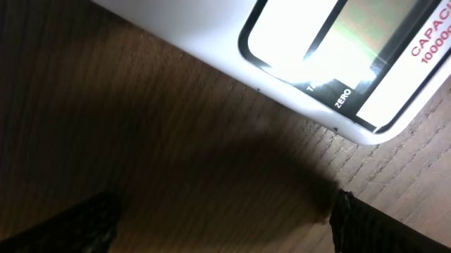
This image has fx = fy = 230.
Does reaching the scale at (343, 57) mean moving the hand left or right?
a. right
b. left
a
